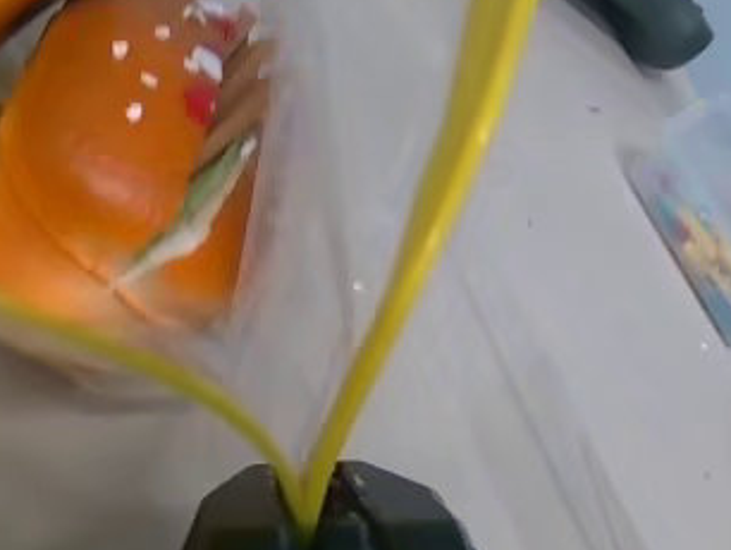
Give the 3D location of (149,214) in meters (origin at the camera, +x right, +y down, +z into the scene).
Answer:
(-0.027, -0.008, 0.118)

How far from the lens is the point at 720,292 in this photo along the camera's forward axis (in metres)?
0.413

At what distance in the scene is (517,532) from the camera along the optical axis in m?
0.208

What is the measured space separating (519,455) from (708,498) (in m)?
0.106

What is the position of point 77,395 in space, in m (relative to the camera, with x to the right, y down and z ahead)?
(-0.043, 0.018, 0.134)

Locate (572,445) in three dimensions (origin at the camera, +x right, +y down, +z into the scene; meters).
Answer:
(0.052, 0.045, 0.250)

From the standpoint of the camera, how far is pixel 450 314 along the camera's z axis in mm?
241

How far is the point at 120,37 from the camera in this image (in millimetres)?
124

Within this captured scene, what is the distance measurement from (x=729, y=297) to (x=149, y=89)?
33.9 centimetres

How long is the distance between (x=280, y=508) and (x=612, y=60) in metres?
0.534

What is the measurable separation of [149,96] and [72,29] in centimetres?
1.4

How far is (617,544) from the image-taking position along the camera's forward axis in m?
0.239

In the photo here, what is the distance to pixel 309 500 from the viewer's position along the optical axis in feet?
0.279

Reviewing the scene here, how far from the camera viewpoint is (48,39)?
0.123 m

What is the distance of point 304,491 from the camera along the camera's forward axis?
87 mm

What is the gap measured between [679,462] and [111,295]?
231mm

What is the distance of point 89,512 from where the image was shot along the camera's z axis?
12.4cm

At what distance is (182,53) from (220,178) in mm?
18
